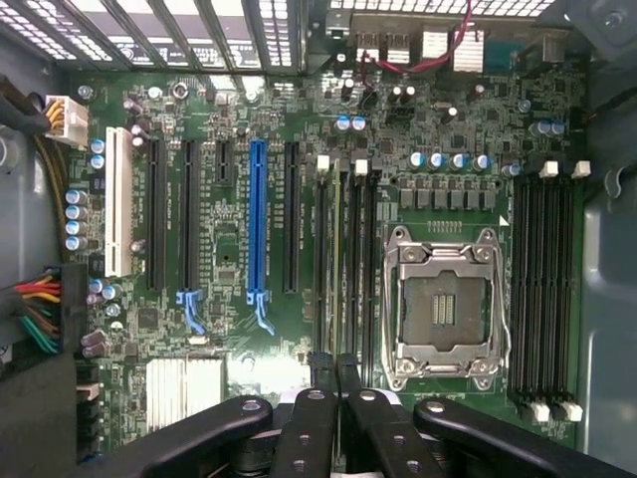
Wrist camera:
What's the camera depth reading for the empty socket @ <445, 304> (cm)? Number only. 24.3
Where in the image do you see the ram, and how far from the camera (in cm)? <336, 269>, 24.1 cm
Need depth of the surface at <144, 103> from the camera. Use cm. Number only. 23.7
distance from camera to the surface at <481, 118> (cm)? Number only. 24.5
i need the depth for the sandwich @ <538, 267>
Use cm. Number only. not in frame
